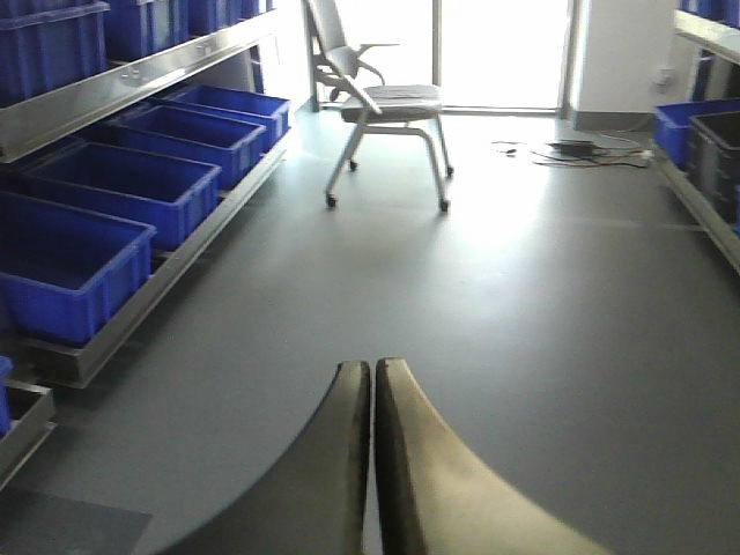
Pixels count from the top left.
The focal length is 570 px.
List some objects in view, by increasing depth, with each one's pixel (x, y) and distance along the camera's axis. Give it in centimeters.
metal shelf rack: [27, 126]; 113.1 cm
blue plastic bin: [44, 51]; 116.1 cm
dark gray mat: [31, 523]; 117.2 cm
metal shelf rack: [31, 406]; 118.8 cm
blue plastic bin: [134, 29]; 148.5 cm
blue plastic bin: [65, 271]; 159.9 cm
blue plastic bin: [174, 195]; 200.4 cm
blue plastic bin: [672, 127]; 231.0 cm
blue plastic bin: [175, 118]; 236.4 cm
gray office chair: [385, 109]; 245.1 cm
blue plastic bin: [271, 112]; 273.8 cm
black power adapter: [565, 147]; 319.7 cm

